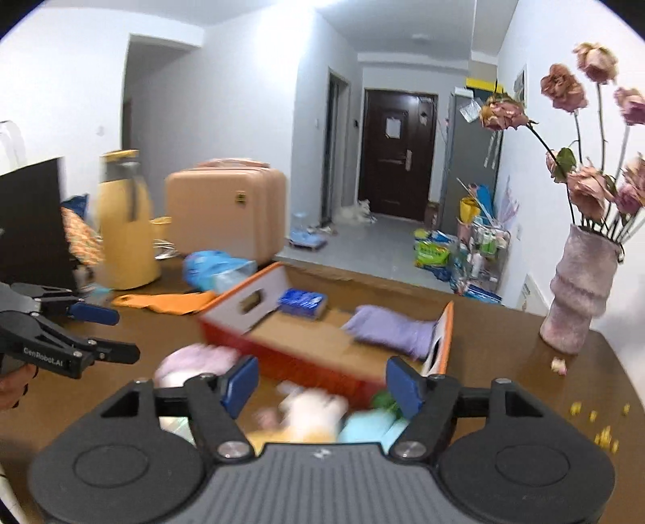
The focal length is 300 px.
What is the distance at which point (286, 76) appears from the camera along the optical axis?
7.786ft

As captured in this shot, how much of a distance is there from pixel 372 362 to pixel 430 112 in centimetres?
472.0

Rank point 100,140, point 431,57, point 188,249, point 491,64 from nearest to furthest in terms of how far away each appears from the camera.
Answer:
1. point 188,249
2. point 100,140
3. point 491,64
4. point 431,57

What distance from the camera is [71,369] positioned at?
6.25 inches

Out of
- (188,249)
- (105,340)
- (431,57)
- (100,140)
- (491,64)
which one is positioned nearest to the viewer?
(105,340)

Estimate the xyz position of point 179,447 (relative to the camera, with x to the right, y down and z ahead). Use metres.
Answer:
(-0.031, 0.033, 0.052)

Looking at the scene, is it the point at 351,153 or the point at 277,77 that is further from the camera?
the point at 351,153

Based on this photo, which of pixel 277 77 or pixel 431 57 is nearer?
pixel 277 77

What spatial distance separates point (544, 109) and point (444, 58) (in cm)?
323.4

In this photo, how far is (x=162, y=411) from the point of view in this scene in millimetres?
83

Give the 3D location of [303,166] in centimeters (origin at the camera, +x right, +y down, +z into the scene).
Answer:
(-22.1, -134.0, 302.8)

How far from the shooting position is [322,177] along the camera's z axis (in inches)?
139.61

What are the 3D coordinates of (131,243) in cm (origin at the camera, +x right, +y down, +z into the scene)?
(-42.0, -10.5, 55.3)

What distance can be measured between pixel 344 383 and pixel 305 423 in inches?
2.76

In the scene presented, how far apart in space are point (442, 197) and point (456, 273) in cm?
90.9

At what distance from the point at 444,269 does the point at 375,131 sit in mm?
2867

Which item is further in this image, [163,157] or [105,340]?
[163,157]

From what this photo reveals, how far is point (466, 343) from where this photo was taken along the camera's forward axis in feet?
1.59

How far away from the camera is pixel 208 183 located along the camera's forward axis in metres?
0.63

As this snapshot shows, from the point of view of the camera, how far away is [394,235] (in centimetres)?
383.6

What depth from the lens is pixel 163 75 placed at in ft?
9.09

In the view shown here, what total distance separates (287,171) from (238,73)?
1298mm

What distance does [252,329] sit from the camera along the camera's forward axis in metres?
0.49
